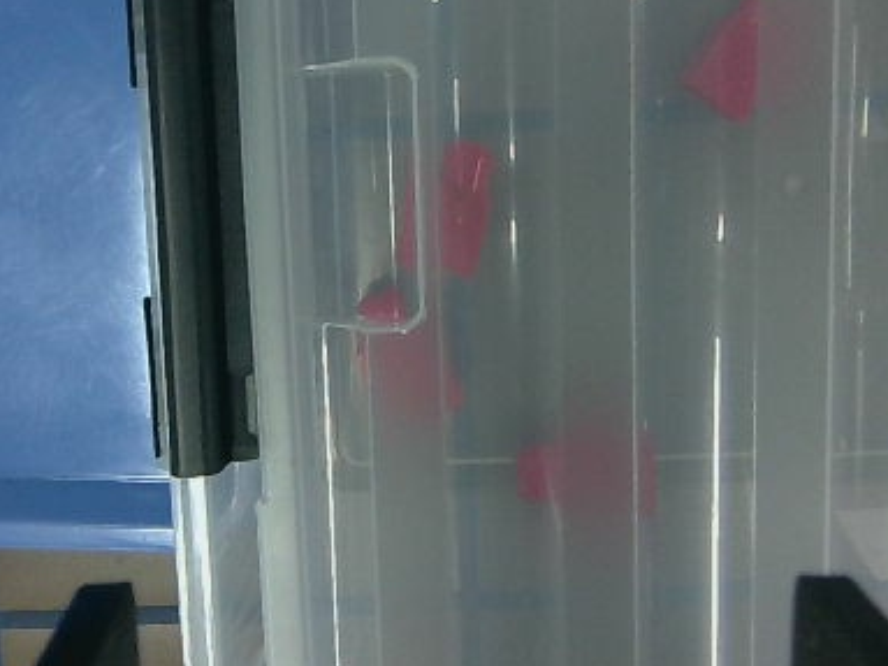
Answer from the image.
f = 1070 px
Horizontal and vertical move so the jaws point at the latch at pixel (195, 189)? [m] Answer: Left by 0.068 meters, up by 0.047 meters
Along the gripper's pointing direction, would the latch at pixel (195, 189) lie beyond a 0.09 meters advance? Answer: Yes
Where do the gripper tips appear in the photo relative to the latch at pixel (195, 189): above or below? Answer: Below
